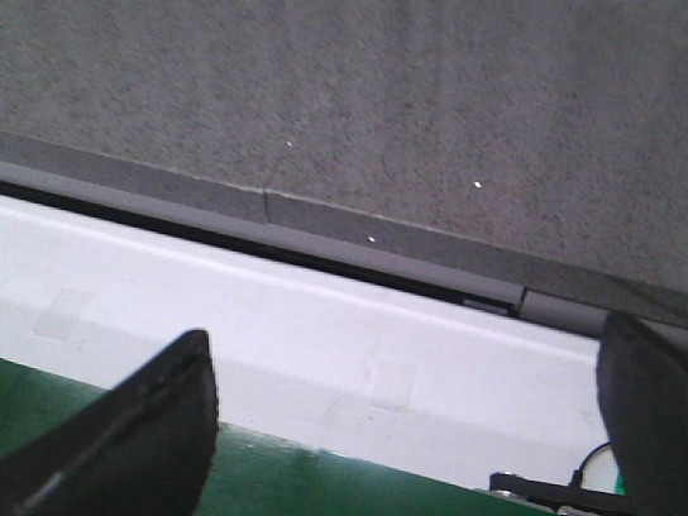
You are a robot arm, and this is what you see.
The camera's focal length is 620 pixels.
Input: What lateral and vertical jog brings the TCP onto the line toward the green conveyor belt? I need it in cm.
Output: left 8.5, then down 21.0
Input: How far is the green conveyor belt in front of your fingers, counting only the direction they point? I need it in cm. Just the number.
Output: 18.8
